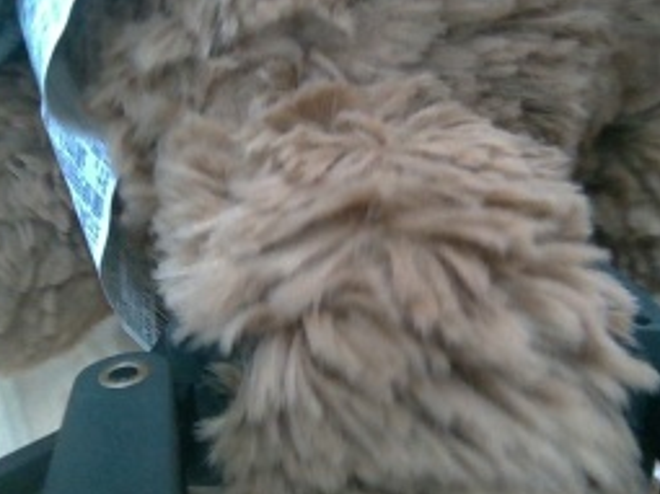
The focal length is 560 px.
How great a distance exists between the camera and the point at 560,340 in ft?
0.221

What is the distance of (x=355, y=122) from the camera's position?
8.0cm

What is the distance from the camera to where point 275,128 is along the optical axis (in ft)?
0.271

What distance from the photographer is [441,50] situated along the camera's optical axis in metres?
0.088

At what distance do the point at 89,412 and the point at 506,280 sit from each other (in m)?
0.052

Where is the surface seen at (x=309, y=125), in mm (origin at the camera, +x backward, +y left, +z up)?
(-82, 3, 18)

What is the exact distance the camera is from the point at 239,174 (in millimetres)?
82

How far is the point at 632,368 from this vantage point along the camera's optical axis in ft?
0.229

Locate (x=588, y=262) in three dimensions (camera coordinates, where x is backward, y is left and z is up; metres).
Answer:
(-0.072, -0.034, -0.002)

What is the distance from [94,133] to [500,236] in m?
0.070

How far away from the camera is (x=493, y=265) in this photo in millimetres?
71

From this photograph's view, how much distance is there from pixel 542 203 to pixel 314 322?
3.3 centimetres

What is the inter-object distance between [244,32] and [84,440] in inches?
2.41

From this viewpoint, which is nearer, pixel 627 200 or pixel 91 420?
pixel 91 420

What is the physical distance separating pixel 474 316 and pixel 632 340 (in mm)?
22

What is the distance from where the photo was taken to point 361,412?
0.065 m

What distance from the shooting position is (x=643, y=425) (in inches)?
2.84

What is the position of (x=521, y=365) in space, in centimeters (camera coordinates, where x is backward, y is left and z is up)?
(-6.5, -2.2, -1.4)

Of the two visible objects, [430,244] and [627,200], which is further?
[627,200]

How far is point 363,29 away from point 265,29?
0.050 feet
